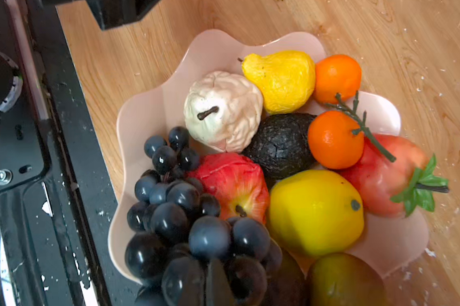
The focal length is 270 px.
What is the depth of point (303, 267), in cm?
21.0
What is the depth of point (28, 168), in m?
0.264
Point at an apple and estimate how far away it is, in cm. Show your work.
Pixel: (231, 185)
Opposite edges: (210, 155), (265, 222)
Size in the image = √((265 - 210)² + (222 - 155)²) = 87 px
Physical size ≈ 6.4 cm
Distance from the camera = focal length · physical size / size in the image = 270 · 6.4 / 87 = 19.9 cm
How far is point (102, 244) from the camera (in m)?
0.258
